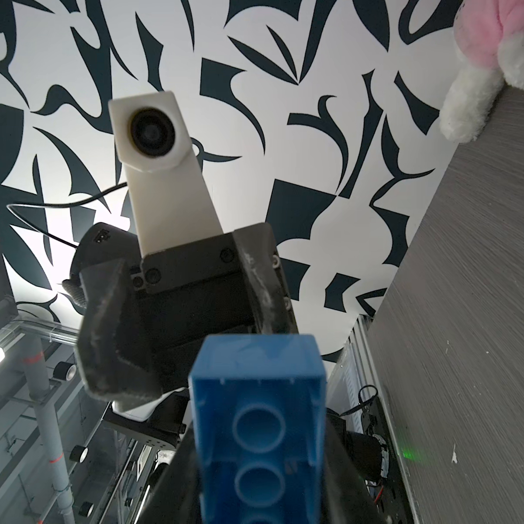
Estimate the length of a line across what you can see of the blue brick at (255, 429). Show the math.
True span ≈ 3.1 cm
Opposite edges: (194, 429), (323, 429)
Span in the image = 323 − 194 = 129 px
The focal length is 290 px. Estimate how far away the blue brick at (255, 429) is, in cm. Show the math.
Distance = focal length × true span / span in the image = 290 × 3.1 / 129 = 7.0 cm
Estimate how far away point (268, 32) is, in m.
0.481
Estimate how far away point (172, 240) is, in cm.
16.1
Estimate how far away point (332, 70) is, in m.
0.495
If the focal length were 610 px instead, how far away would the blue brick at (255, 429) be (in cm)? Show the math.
Distance = focal length × true span / span in the image = 610 × 3.1 / 129 = 14.7 cm
